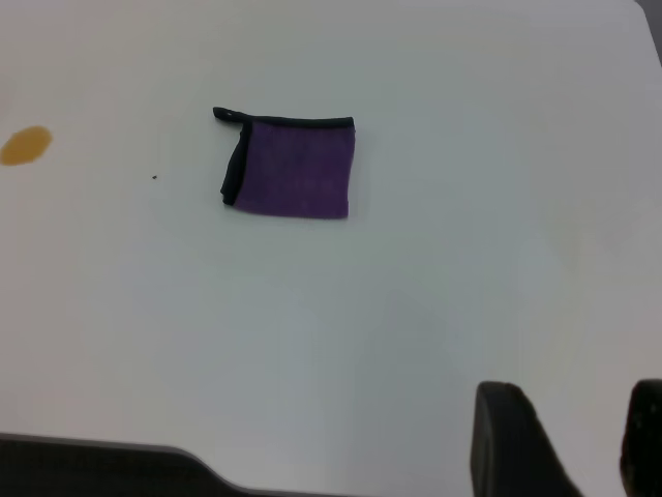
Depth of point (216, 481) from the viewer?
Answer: 44.6 centimetres
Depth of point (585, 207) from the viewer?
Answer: 57.2 centimetres
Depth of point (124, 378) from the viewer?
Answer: 48.1 centimetres
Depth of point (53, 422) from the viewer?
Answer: 46.3 centimetres
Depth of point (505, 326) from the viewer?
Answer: 50.9 centimetres
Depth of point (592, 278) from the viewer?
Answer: 53.4 centimetres
